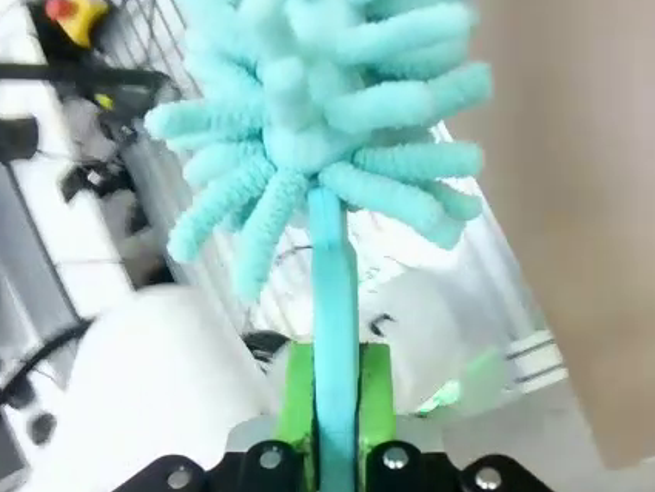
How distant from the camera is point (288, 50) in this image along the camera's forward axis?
10.7cm

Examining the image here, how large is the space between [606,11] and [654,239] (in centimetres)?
17.7

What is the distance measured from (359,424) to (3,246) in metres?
0.971

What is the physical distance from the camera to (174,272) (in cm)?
82.3

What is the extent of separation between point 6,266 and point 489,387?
82.7 centimetres

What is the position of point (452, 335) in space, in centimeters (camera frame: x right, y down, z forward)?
(13.1, 9.4, 57.1)

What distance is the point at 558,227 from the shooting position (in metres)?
0.412

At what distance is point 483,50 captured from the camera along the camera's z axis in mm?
418

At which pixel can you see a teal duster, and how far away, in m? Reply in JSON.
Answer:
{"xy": [322, 68], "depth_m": 0.110}

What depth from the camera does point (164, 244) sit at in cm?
83.1

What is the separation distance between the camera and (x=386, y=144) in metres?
0.120

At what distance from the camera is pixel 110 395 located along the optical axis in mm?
302

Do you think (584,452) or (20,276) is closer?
(20,276)

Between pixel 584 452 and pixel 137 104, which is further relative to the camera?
pixel 584 452

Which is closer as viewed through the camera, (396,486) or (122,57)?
(396,486)

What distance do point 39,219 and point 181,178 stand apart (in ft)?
0.870

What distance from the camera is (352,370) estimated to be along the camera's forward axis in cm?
12.2

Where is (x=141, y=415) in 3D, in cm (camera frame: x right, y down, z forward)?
(-10.7, 9.7, 29.8)
